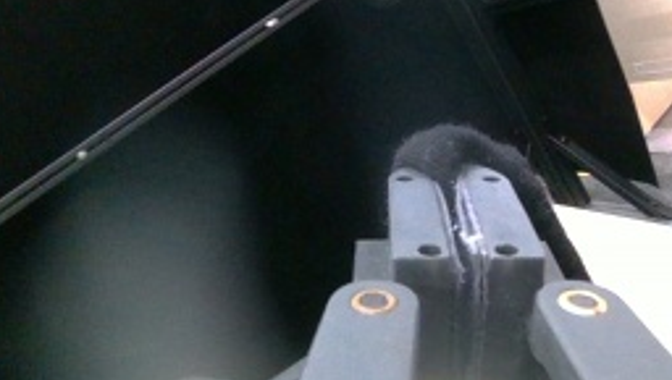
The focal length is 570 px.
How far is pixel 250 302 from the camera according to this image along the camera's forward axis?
1.504 metres

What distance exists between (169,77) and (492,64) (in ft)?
2.873

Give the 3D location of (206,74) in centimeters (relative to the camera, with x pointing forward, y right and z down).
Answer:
(136.3, -30.0, -27.2)

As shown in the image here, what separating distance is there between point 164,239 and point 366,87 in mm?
651

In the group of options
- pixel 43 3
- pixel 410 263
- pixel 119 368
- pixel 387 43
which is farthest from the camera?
pixel 387 43

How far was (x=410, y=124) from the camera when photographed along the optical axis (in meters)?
1.629

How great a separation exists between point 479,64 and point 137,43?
3.032ft

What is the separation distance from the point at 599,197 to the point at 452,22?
73.8cm

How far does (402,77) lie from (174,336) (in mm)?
907

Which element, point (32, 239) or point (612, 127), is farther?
point (612, 127)

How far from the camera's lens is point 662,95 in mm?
1923

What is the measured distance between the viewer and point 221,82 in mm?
1400

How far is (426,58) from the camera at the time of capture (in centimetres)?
162.7

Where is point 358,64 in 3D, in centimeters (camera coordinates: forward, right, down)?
(154.6, 6.4, -34.4)

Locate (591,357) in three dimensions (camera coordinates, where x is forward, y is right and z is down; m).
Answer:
(0.060, 0.028, 0.018)

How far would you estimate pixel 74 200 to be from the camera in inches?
51.14

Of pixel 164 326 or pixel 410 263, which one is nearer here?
pixel 410 263

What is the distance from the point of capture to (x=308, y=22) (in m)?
1.476

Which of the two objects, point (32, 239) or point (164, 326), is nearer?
point (32, 239)

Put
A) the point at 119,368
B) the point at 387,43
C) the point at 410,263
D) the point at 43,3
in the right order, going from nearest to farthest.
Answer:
the point at 410,263
the point at 43,3
the point at 119,368
the point at 387,43

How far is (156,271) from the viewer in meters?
1.395

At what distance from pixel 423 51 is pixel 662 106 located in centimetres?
97.5

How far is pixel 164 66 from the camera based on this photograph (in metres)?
1.351
